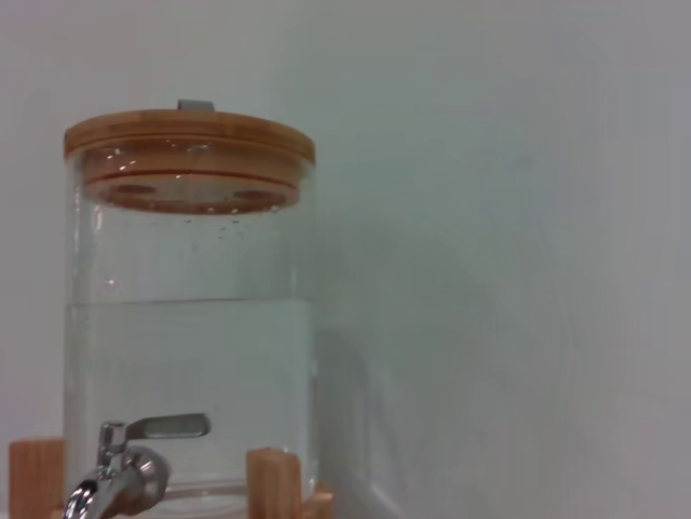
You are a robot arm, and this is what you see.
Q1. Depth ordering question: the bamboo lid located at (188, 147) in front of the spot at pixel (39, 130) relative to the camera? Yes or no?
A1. yes

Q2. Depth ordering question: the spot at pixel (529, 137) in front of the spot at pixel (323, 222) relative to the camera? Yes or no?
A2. yes

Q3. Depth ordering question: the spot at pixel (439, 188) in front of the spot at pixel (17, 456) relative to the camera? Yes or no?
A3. no

